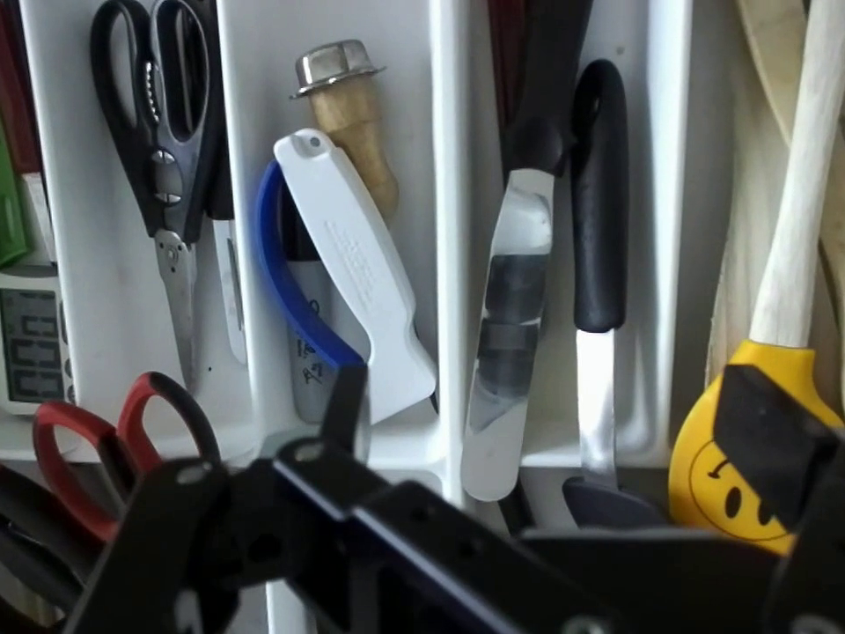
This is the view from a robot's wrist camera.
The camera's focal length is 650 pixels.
the black handle at (599, 157) length (metres) ... 0.12
sensor-to-black handle at (599, 157) distance (metres) ... 0.29
